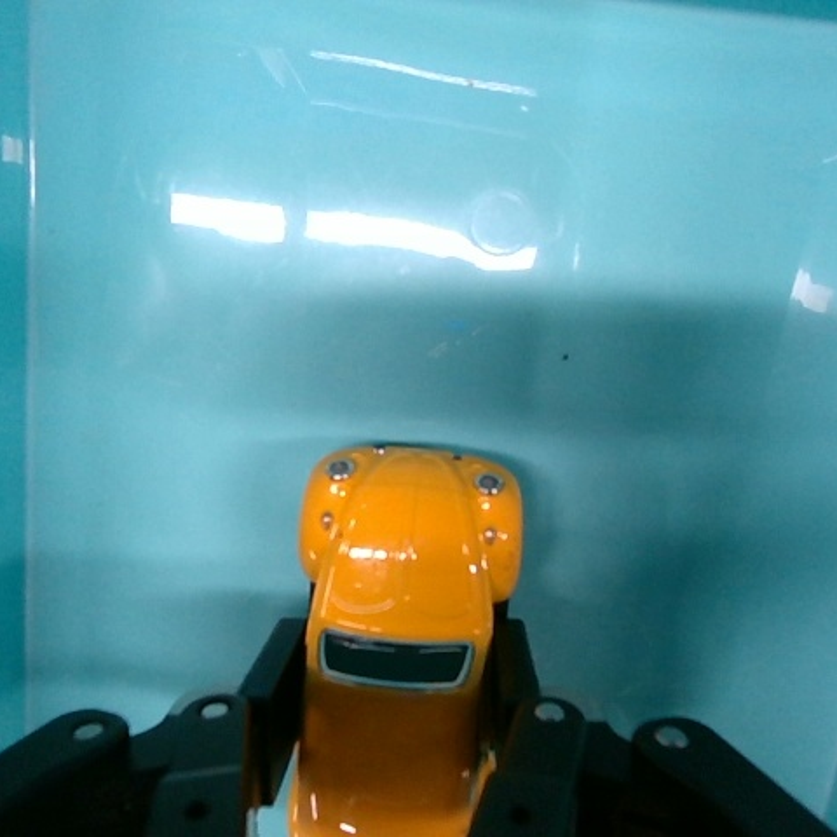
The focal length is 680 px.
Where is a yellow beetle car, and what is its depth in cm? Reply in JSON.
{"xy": [410, 530], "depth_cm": 13.7}
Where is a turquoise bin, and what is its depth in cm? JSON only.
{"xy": [647, 253], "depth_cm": 15.8}
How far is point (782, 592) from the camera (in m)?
0.173
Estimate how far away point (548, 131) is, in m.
0.153
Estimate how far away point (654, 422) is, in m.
0.165
